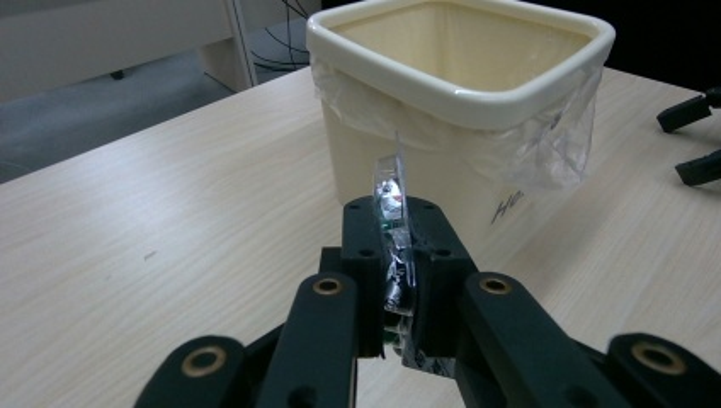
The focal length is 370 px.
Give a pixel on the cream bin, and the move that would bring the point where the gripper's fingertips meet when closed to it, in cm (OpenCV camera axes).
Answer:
[459, 102], offset (3.8, -5.6, 6.3)

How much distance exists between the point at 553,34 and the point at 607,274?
0.598 ft

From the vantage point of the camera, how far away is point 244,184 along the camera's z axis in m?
0.363

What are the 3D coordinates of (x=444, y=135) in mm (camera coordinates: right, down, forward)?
(44, -37, 195)

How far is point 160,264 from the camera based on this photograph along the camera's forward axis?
0.960ft

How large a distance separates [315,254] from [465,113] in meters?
0.169

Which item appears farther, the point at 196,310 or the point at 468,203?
the point at 196,310

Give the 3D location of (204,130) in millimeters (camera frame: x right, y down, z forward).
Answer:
(-186, -89, 439)

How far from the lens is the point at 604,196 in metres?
0.336

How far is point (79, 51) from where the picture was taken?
1.272 metres

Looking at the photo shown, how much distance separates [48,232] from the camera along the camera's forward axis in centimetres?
32.2

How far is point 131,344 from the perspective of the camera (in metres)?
0.244

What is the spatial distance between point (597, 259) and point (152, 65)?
2601 millimetres

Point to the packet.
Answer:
(391, 211)

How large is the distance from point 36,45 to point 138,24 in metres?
0.319

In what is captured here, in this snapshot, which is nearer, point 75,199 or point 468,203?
point 468,203

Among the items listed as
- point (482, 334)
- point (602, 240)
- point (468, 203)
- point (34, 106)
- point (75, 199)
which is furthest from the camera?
point (34, 106)

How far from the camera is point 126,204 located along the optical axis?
1.134 feet

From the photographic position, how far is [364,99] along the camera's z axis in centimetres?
22.1
